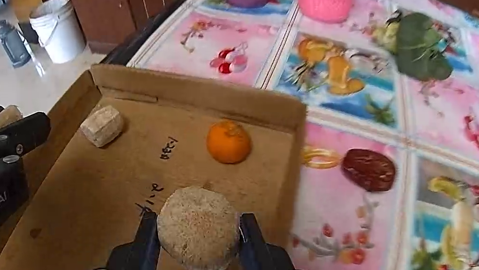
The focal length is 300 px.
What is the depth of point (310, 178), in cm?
21.1
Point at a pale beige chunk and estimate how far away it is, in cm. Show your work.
Location: (102, 126)
Edges: (89, 140), (118, 111)
Apparent span = √((118 − 89)² + (140 − 111)²) = 41 px
Physical span ≈ 3.5 cm
Distance from the camera = focal length × physical span / apparent span = 300 × 3.5 / 41 = 25.6 cm
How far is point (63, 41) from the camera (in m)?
1.632
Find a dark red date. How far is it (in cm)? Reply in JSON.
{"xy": [368, 170], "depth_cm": 18.6}
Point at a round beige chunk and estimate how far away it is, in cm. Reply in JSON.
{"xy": [199, 229], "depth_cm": 10.3}
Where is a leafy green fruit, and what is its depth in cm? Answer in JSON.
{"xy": [421, 48], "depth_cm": 24.9}
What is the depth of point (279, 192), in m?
0.204
